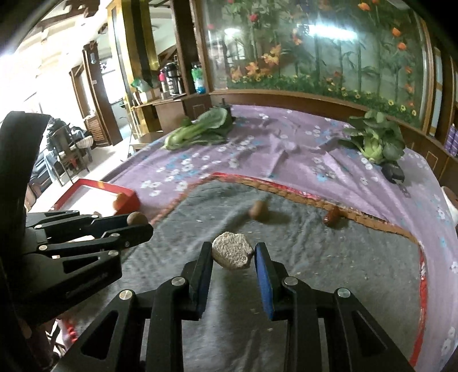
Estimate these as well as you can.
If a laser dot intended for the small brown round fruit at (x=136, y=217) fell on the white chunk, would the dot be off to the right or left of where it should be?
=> Right.
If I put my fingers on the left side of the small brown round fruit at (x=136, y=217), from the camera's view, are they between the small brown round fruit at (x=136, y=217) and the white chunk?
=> No.
